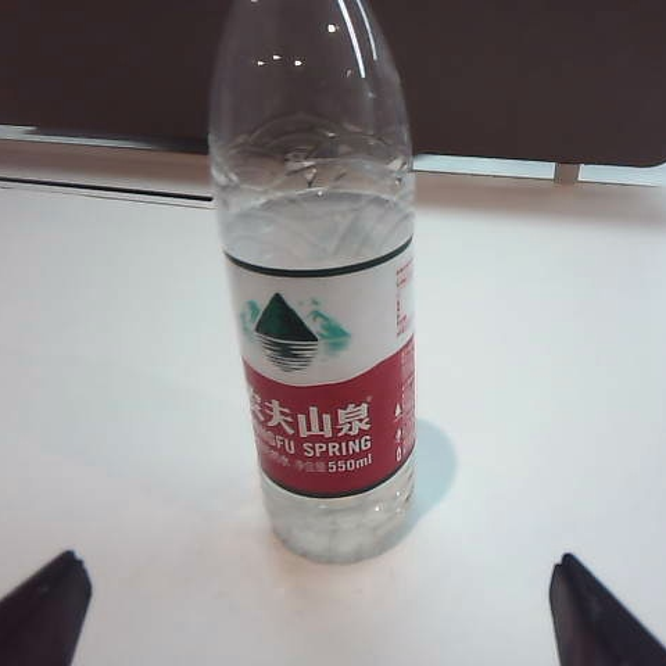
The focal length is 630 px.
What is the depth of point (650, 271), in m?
0.46
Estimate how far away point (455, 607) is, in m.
0.23
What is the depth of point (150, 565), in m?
0.25
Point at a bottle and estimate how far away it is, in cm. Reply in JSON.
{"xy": [310, 138], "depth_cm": 16.5}
